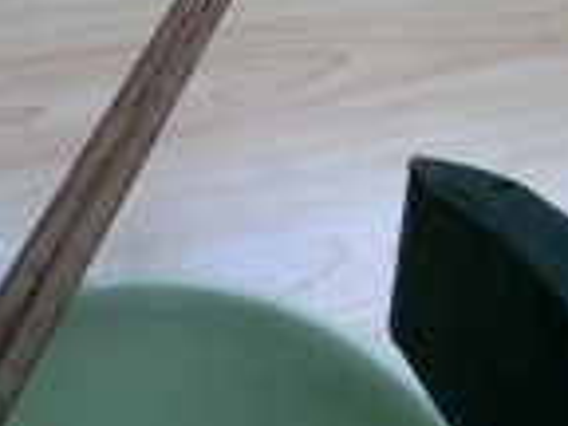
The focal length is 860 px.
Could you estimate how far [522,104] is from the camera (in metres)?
0.29

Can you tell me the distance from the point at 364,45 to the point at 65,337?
0.544 ft

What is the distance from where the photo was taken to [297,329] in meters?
0.15

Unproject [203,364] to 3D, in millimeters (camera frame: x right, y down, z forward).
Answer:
(-15, 28, 162)

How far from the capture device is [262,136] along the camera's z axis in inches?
10.12

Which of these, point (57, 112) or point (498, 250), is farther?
point (57, 112)

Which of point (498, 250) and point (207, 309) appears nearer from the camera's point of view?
point (498, 250)

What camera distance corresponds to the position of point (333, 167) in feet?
0.85

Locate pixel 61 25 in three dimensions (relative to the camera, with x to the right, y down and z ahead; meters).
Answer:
(-0.069, -0.059, 0.258)

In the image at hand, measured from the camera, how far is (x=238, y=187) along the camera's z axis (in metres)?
0.25

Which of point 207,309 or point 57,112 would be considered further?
point 57,112

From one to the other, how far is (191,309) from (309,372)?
0.94 inches

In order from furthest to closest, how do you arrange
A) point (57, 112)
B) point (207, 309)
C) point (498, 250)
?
1. point (57, 112)
2. point (207, 309)
3. point (498, 250)

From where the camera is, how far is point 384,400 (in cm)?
15.6

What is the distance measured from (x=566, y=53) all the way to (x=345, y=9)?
7.1 centimetres

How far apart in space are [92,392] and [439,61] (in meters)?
0.17

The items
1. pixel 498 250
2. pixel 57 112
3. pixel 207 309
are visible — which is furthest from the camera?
pixel 57 112

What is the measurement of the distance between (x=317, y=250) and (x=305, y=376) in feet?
0.28

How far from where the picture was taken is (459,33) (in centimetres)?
29.4

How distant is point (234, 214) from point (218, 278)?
2.0 cm

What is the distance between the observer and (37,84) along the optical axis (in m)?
0.25

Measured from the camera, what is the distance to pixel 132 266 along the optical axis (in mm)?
227

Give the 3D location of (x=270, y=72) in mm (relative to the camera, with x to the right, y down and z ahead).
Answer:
(-5, -43, 269)
